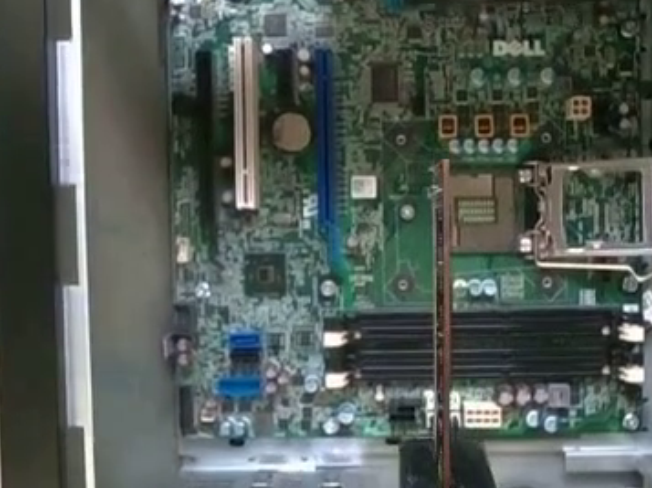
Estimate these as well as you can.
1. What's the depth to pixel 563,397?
Pixel 563,397 sits about 36.2 centimetres away.
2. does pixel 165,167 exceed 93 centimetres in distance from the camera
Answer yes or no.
No
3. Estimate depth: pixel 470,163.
Roughly 36.9 centimetres.
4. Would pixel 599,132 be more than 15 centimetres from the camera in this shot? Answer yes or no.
Yes
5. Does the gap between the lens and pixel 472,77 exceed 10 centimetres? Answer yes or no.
Yes
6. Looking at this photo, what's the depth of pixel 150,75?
Around 36.4 centimetres.
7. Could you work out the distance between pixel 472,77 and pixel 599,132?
Somewhere around 7.2 centimetres.
